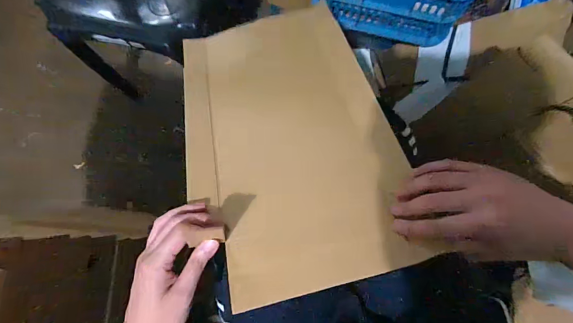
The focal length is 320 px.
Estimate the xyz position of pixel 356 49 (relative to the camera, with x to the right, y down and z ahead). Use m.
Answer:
(0.235, -0.373, 1.056)

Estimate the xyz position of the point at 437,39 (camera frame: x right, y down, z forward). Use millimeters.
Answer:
(388, -310, 801)

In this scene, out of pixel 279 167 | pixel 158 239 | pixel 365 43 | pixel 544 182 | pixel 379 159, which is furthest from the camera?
pixel 365 43

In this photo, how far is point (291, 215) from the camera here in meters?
0.411

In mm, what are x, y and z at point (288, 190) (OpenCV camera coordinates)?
(3, 40, 431)

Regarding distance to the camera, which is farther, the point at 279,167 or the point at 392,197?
the point at 279,167

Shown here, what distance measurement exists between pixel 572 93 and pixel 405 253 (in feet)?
1.149

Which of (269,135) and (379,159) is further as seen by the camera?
(269,135)

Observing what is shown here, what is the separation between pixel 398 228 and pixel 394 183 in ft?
0.180

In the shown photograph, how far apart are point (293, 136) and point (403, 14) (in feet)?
1.513

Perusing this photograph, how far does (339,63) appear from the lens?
0.515 meters

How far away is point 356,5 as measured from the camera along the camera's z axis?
0.729 meters

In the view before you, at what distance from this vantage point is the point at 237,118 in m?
0.511

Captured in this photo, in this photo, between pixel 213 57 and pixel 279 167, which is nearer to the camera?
pixel 279 167

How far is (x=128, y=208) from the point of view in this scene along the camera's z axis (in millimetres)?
674

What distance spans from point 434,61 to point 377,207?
1.987 ft

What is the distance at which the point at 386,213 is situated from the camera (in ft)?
1.218

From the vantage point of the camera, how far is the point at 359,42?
3.472 ft

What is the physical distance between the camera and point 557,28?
1.958 ft

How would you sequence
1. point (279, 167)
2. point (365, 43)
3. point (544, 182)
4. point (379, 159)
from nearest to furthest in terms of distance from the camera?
point (379, 159) → point (279, 167) → point (544, 182) → point (365, 43)

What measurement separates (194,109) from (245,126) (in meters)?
0.087

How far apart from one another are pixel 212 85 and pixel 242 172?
0.607 feet

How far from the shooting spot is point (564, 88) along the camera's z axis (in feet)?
1.467
